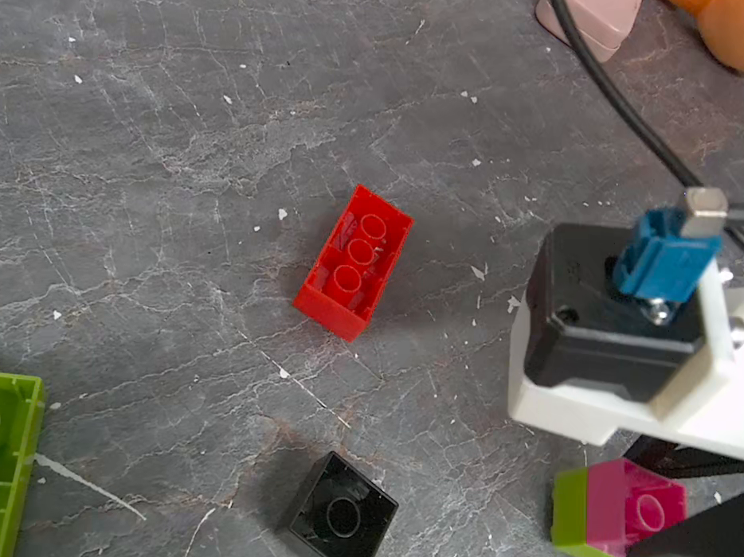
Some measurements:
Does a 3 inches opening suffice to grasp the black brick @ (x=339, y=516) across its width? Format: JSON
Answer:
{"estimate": true}
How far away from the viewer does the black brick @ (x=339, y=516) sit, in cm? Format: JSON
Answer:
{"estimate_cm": 19.5}
